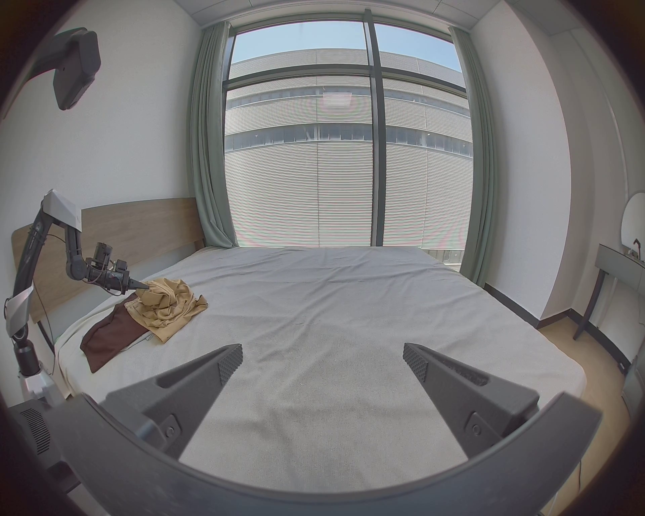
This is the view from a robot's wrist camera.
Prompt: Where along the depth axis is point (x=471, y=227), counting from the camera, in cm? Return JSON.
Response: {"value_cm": 126.9}

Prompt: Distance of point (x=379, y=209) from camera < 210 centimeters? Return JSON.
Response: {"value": true}

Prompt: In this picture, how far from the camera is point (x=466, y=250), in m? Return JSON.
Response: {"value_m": 1.338}

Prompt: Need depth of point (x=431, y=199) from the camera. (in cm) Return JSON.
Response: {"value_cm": 133.9}

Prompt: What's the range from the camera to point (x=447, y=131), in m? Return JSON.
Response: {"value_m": 1.147}

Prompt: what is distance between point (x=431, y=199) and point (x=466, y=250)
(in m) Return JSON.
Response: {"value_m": 0.590}

